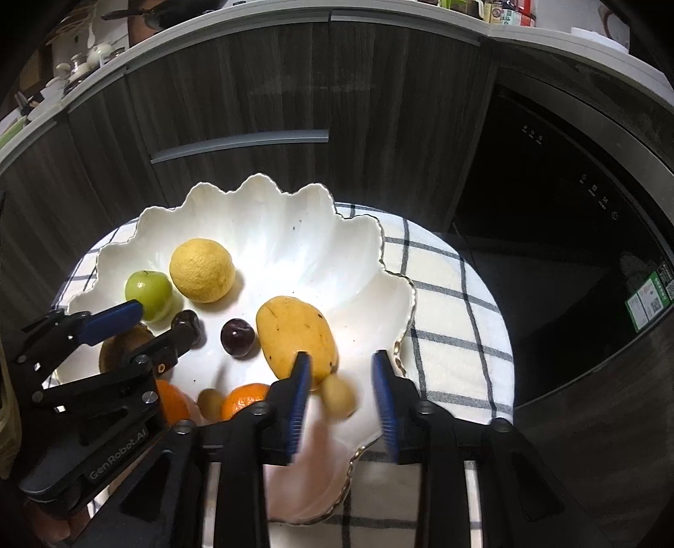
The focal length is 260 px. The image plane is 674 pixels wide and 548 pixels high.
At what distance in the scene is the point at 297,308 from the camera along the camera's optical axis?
17.8 centimetres

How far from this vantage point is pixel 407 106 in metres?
0.52

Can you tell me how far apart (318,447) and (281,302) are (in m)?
0.10

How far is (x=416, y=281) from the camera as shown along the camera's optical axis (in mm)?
243

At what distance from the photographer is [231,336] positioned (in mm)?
174

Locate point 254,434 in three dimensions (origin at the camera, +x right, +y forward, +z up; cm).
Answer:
(-2.4, 6.2, -4.0)

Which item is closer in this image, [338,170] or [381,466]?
[381,466]

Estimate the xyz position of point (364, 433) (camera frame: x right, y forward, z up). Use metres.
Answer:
(0.011, 0.117, -0.072)

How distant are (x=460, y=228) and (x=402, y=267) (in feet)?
1.89

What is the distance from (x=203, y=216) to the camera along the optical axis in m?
0.23

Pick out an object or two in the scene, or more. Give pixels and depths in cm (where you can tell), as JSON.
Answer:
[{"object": "mango", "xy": [297, 333], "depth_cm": 16.2}, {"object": "orange", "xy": [244, 398]}]

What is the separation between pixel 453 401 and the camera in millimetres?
177

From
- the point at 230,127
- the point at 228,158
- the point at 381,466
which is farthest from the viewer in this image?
the point at 228,158

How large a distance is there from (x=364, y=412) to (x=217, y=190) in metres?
0.23

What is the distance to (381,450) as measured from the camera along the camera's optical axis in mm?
157

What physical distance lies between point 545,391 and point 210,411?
1.630 feet

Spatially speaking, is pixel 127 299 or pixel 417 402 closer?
pixel 417 402

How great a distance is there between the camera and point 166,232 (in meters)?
0.21
